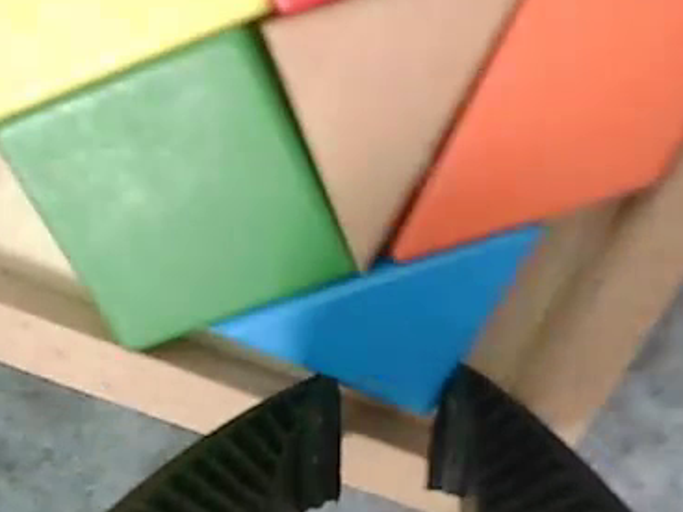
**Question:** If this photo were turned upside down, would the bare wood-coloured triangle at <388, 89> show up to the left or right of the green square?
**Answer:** left

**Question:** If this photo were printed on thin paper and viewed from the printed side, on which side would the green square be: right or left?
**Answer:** left

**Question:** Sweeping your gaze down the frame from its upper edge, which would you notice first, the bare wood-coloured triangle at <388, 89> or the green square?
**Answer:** the bare wood-coloured triangle

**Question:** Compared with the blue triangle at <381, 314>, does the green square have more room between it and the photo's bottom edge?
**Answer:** yes

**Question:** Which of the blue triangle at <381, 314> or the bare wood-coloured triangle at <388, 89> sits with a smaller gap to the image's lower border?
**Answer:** the blue triangle

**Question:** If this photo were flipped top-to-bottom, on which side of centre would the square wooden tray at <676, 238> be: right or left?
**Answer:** right

